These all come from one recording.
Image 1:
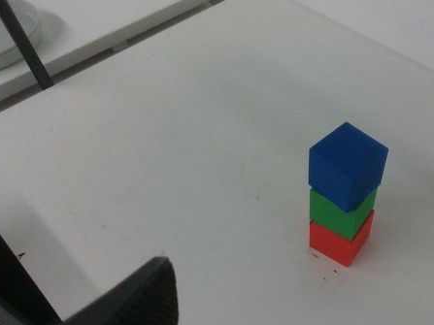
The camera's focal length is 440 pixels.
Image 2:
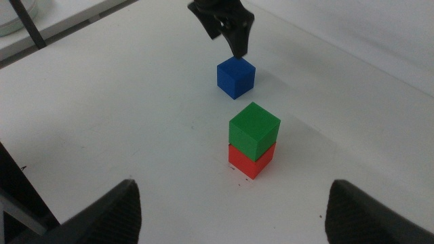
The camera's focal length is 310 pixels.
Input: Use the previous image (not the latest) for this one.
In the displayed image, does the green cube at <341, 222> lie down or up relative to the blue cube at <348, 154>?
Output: down
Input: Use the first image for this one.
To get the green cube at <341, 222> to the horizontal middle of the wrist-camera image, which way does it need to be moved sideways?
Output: left
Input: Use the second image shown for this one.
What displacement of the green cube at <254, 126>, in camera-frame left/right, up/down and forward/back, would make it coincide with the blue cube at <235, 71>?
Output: left 0.013 meters, then up 0.096 meters, then forward 0.147 meters
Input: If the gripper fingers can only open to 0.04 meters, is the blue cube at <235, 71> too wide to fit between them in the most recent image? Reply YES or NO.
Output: YES
